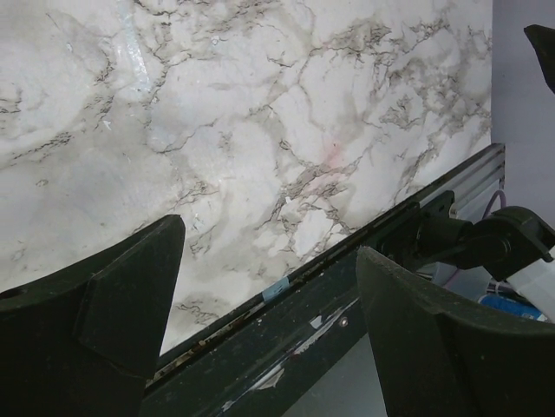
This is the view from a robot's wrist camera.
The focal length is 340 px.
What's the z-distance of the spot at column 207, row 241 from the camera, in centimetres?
27 cm from the camera.

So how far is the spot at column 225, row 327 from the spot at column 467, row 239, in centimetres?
Straight line: 31 cm.

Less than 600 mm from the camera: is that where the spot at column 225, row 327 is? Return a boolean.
True

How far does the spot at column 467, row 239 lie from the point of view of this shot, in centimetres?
Estimated at 42 cm.

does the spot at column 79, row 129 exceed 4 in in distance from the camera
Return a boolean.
True

